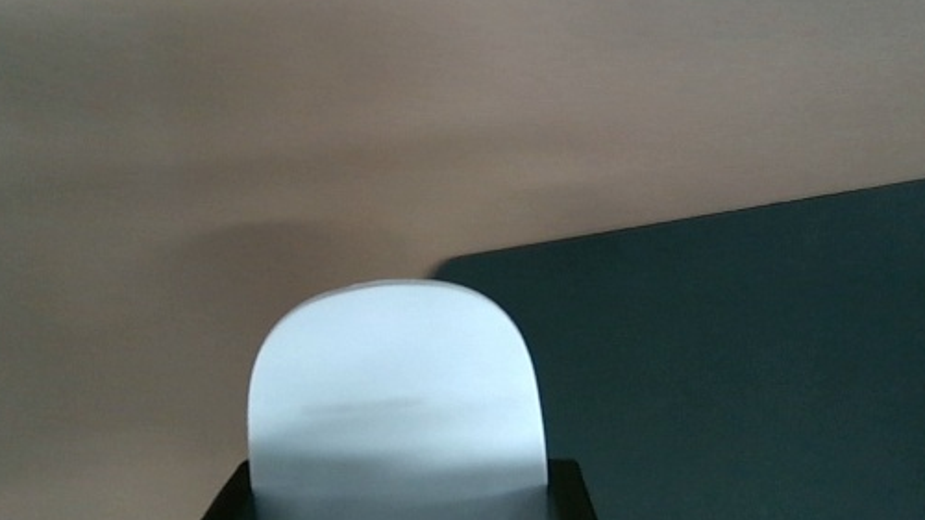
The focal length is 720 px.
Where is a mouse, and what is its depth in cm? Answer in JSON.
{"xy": [394, 419], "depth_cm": 14.6}
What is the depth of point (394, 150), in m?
0.21
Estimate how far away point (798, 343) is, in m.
0.26
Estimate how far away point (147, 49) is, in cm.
19.2
